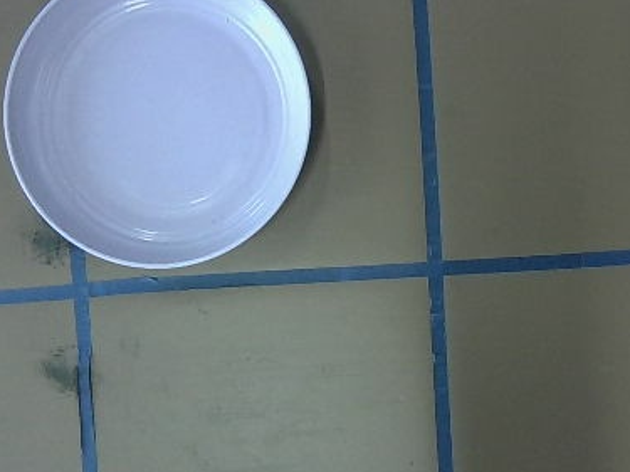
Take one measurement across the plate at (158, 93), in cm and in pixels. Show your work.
True size: about 19.9 cm
Edges: (4, 113), (309, 113)
Size in the image = 309 - 4 = 305 px
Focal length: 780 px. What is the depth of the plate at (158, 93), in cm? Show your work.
Depth = focal length * true size / size in the image = 780 * 19.9 / 305 = 50.9 cm
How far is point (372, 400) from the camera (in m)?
0.522
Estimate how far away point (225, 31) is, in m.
0.517
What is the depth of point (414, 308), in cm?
52.0
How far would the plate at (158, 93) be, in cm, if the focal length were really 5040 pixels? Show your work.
Depth = focal length * true size / size in the image = 5040 * 19.9 / 305 = 328.8 cm
